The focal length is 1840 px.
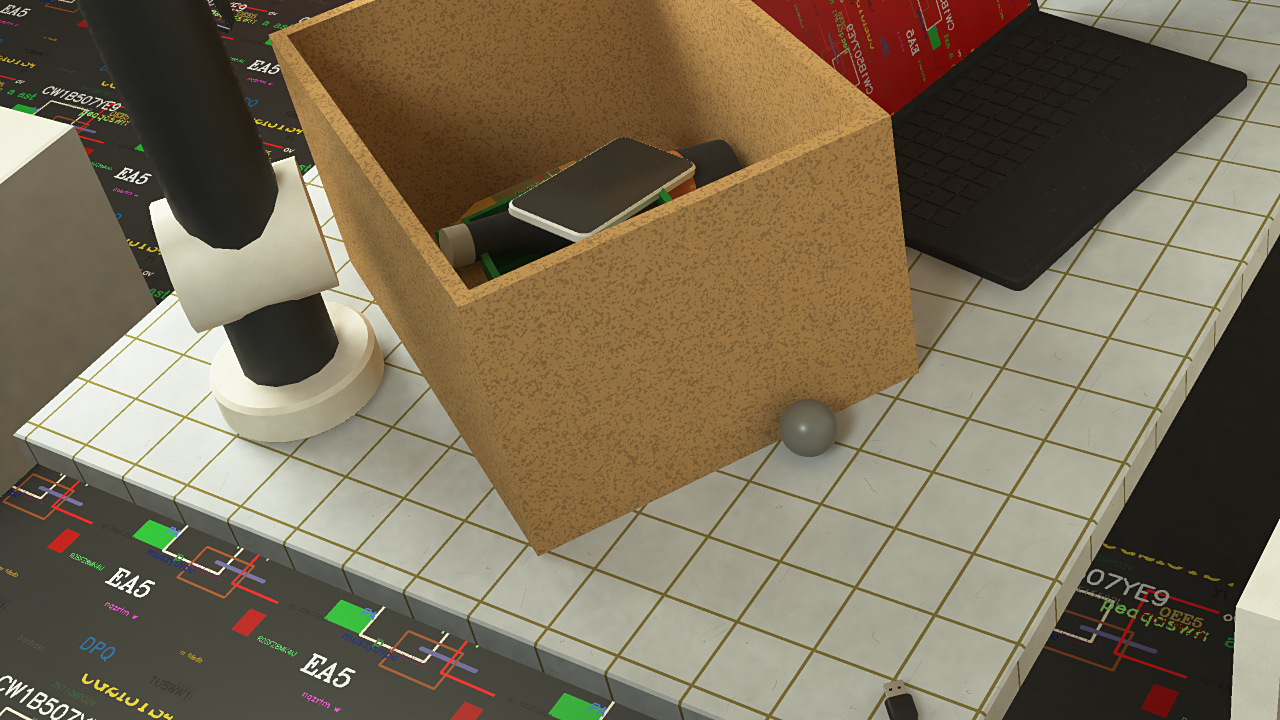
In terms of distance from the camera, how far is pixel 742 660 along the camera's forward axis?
44.65 inches

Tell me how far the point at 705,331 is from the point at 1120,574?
1.11m

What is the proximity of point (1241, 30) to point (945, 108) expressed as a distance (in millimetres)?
264

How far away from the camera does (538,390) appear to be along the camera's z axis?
3.780ft

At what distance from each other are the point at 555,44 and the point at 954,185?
339mm

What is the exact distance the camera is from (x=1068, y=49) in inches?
60.78

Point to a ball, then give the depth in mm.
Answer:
(808,427), 1229 mm

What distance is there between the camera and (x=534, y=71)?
4.881 ft

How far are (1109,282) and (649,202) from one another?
33.9 cm

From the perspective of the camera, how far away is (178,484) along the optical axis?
135.3 cm

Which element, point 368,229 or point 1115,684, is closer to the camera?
point 368,229

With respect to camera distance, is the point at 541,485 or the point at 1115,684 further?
the point at 1115,684

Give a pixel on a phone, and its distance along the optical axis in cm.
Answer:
(601, 189), 132.2 cm

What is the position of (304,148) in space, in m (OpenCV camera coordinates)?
(-0.573, -0.361, 3.140)

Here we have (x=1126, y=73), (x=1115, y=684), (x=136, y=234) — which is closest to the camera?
(x=1126, y=73)

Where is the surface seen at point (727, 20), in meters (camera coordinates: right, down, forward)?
(0.063, -0.244, 1.318)

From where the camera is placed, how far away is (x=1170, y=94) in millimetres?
1471

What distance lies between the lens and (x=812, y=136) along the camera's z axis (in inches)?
49.68

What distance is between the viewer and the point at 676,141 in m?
1.55
